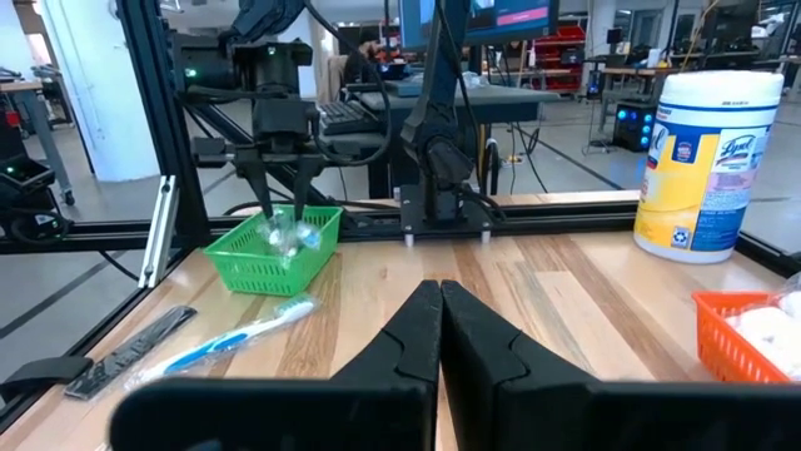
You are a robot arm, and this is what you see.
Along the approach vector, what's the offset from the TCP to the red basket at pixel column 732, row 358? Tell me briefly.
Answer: Approx. 14.4 cm.
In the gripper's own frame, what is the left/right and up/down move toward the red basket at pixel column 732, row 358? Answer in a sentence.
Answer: It's 22.9 cm to the right and 13.6 cm down.
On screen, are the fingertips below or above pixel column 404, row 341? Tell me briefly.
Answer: In the photo, the fingertips are above pixel column 404, row 341.
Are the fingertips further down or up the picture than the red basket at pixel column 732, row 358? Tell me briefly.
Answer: In the picture, the fingertips appear further up.
